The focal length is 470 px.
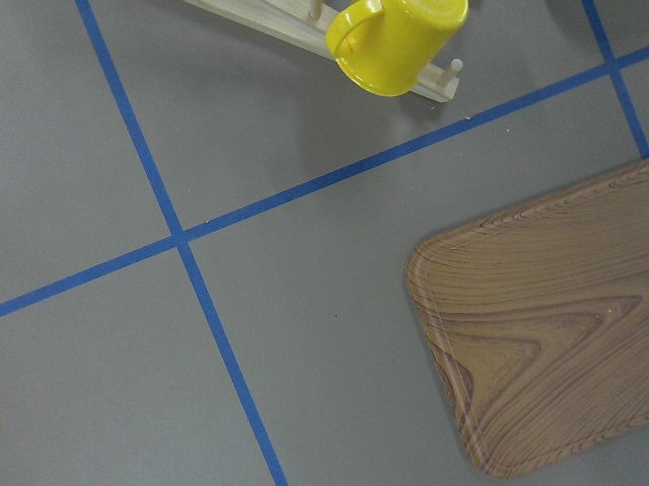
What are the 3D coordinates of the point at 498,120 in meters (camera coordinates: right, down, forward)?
(0.149, -0.107, 0.404)

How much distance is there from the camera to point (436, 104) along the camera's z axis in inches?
15.78

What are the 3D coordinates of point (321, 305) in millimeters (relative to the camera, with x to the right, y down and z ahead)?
(-2, 51, 400)

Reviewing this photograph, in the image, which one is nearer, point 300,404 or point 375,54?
point 375,54

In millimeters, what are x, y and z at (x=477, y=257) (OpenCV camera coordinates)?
(127, 11, 391)

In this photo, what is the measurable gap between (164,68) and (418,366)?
329 millimetres

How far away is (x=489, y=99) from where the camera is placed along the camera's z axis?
0.403m

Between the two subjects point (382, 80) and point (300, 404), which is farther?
point (300, 404)

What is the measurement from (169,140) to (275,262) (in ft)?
0.440

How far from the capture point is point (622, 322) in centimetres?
39.8

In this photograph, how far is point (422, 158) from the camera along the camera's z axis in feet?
1.316

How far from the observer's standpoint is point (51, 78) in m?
0.385

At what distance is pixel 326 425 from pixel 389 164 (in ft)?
0.755

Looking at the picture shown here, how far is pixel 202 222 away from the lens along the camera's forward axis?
39.4 cm

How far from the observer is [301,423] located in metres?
0.402

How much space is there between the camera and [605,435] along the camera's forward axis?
40.2 cm

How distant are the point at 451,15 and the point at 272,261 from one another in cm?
22.5

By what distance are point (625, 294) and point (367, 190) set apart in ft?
0.772

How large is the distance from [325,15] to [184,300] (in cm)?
25.0

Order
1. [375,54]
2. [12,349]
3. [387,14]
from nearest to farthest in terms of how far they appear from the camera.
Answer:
[387,14] < [375,54] < [12,349]

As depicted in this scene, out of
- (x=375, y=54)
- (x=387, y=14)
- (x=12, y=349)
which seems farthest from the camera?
(x=12, y=349)

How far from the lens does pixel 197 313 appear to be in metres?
0.395
